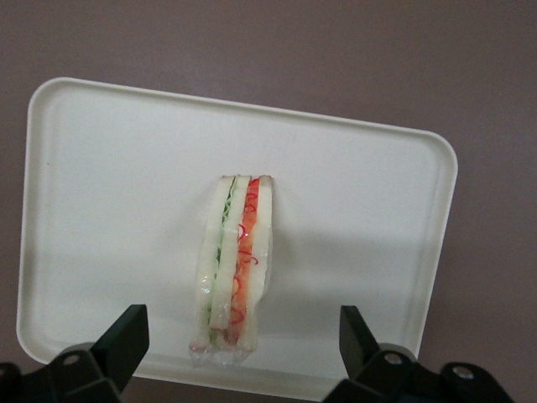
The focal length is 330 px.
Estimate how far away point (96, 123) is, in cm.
28.7
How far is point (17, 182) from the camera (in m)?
0.296
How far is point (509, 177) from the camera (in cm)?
29.1
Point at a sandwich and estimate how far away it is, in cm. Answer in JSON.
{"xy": [236, 261], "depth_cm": 23.3}
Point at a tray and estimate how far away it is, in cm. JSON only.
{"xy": [110, 185], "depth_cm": 29.3}
